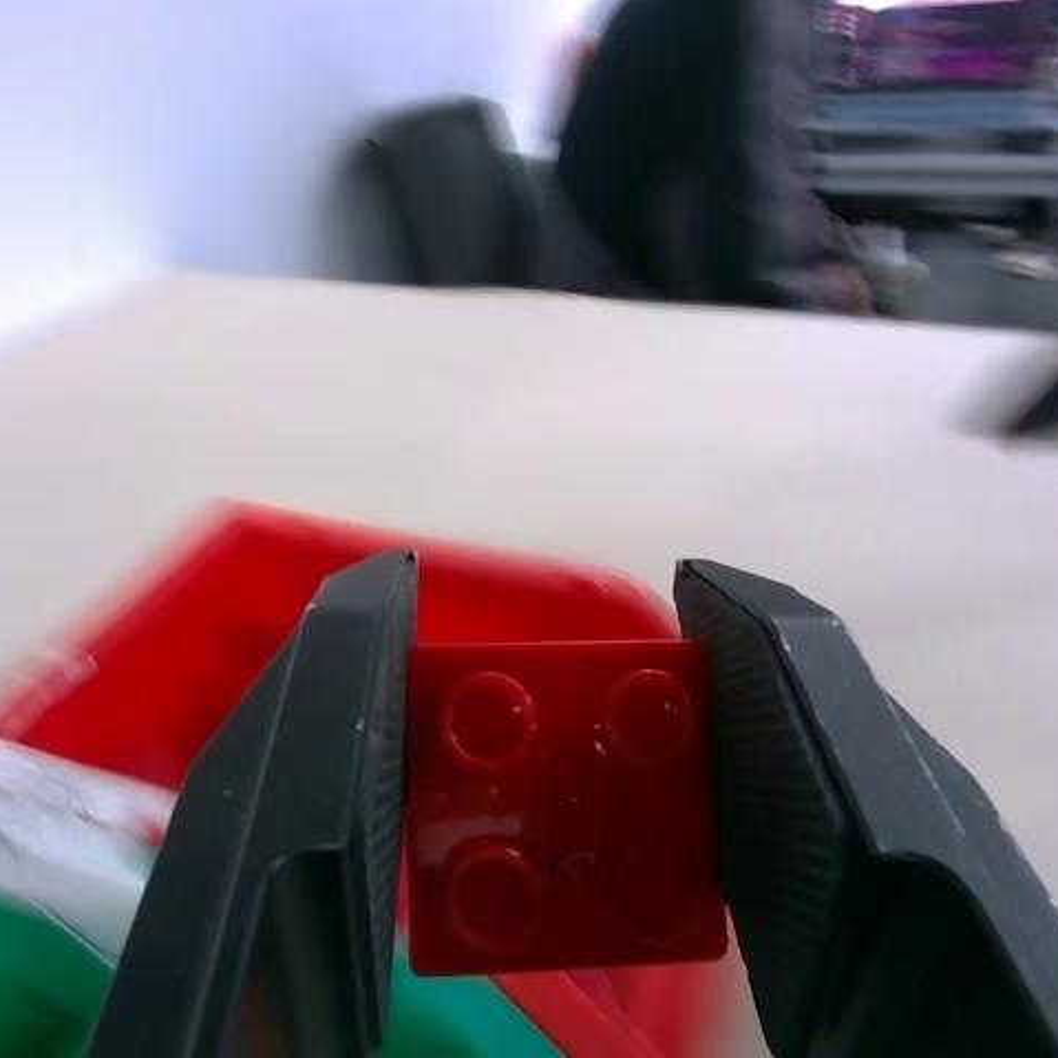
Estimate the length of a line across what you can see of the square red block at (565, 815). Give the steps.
Actual size ≈ 3.2 cm
Opposite edges: (565, 971), (567, 644)
Size in pixels = sqrt((567 - 565)^2 + (971 - 644)^2) = 327 px
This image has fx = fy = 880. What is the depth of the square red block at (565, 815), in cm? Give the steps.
Distance from the camera = focal length * actual size / size in pixels = 880 * 3.2 / 327 = 8.6 cm
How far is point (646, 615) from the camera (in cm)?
23.9
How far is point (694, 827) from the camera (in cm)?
8.5
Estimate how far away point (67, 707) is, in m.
0.231
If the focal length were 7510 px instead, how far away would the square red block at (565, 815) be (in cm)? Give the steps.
Distance from the camera = focal length * actual size / size in pixels = 7510 * 3.2 / 327 = 73.5 cm
